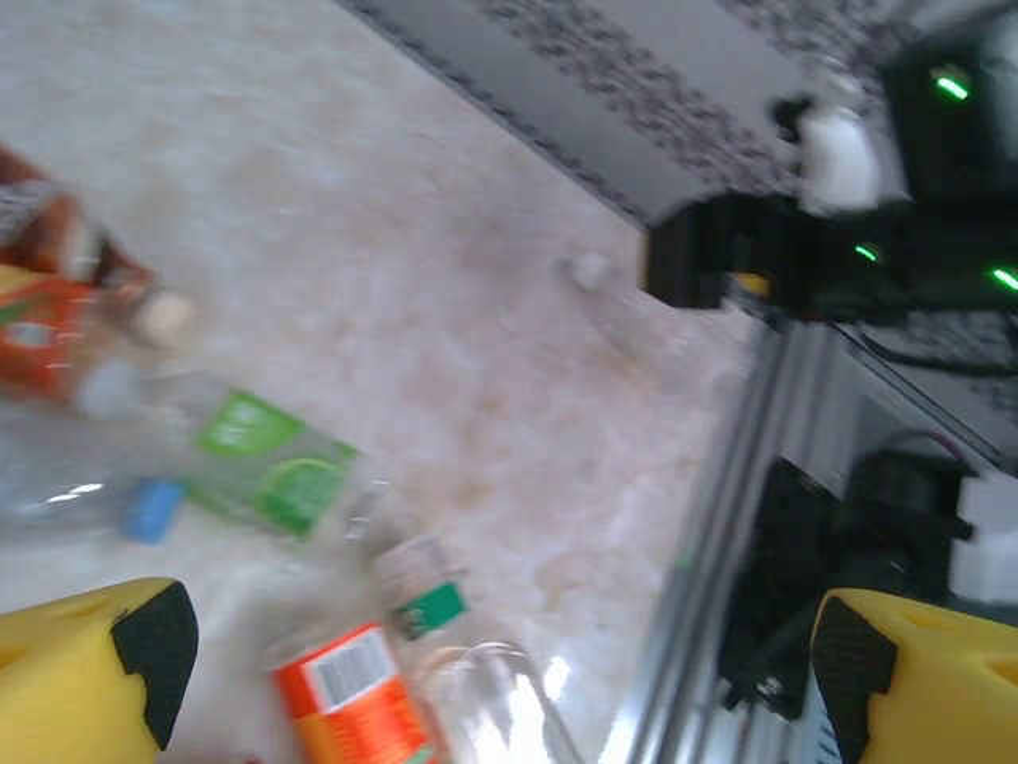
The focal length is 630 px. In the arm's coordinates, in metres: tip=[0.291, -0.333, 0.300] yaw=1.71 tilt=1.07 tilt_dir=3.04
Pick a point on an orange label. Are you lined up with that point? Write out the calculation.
Orange label: at (347, 701)
Spot straight below the gripper: (291, 720)
Gap right in the image ≈ 0.021 m
Gap up in the image ≈ 0.007 m
Image right, in the arm's axes = (cos(yaw), sin(yaw)) = (cos(1.71), sin(1.71)) = (-0.139, 0.990)
Image up, in the arm's axes = (-sin(yaw), cos(yaw)) = (-0.990, -0.139)
Move = gap right · image right + gap up · image up = 0.021 · (-0.139, 0.990) + 0.007 · (-0.990, -0.139) = (-0.010, 0.020) m
Goal = tip + move = (0.291, -0.333) + (-0.010, 0.020) = (0.281, -0.313) m
Distance to move = √((-0.010)² + 0.020²) = 0.022 m
Lined up (within 0.02 m)? 0.022 ≥ 0.02, so no
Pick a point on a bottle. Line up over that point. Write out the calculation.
Bottle: at (58, 346)
Spot straight below the gripper: (291, 720)
Gap right in the image ≈ -0.140 m
Gap up in the image ≈ 0.154 m
Image right, in the arm's axes = (cos(yaw), sin(yaw)) = (cos(1.71), sin(1.71)) = (-0.139, 0.990)
Image up, in the arm's axes = (-sin(yaw), cos(yaw)) = (-0.990, -0.139)
Move = gap right · image right + gap up · image up = -0.140 · (-0.139, 0.990) + 0.154 · (-0.990, -0.139) = (-0.133, -0.160) m
Goal = tip + move = (0.291, -0.333) + (-0.133, -0.160) = (0.158, -0.493) m
Distance to move = √((-0.133)² + (-0.160)²) = 0.208 m
Lined up before the move (within 0.02 m)? 0.208 ≥ 0.02, so no
